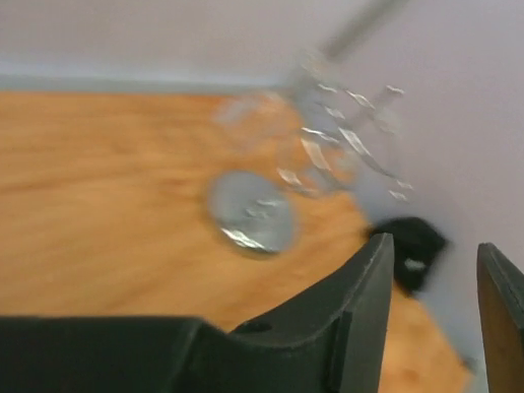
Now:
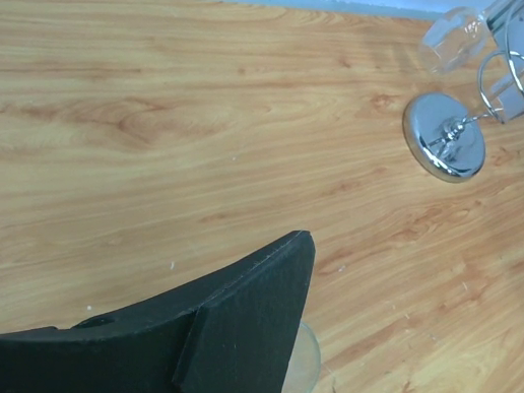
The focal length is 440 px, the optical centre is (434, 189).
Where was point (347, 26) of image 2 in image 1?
[120, 108]
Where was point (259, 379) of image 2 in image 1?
on the gripper
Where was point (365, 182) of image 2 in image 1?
[162, 280]
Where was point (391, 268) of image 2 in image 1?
hidden
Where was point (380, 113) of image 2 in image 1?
[171, 200]
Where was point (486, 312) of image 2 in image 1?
hidden
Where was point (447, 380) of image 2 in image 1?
out of view
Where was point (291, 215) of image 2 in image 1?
hidden
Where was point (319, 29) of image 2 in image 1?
[82, 114]
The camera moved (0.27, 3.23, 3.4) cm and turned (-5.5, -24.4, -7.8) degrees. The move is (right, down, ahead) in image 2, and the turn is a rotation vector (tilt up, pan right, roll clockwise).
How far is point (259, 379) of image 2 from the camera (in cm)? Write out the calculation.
Same point in image 1: it moves with the camera, so can't triangulate
Depth ≈ 10.6 cm
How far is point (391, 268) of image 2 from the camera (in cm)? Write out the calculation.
Same point in image 1: hidden, so can't triangulate
Depth ≈ 52.4 cm
